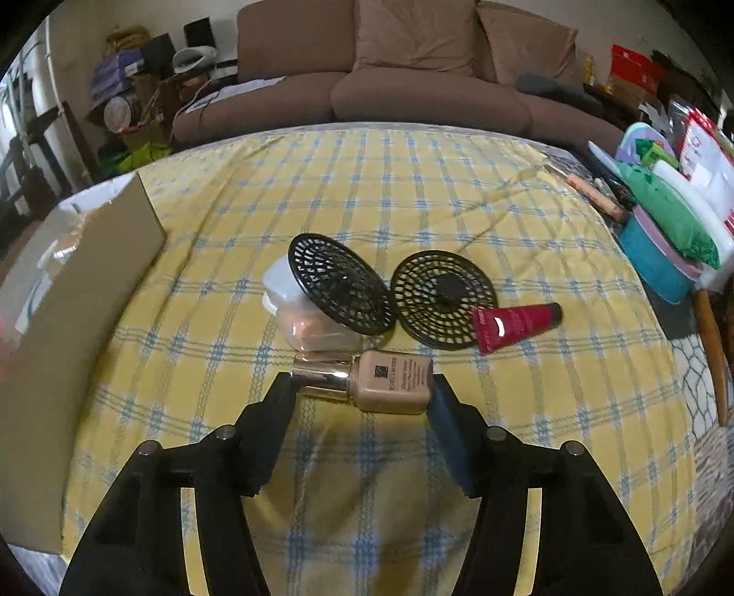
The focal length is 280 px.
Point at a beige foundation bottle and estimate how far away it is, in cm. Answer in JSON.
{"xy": [378, 381], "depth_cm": 11.2}
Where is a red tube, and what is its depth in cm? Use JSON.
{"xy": [498, 328], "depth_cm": 13.8}
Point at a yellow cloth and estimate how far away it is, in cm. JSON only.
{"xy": [360, 508], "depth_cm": 9.6}
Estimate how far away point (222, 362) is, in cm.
14.1
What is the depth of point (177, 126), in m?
0.718
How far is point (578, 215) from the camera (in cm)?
21.1
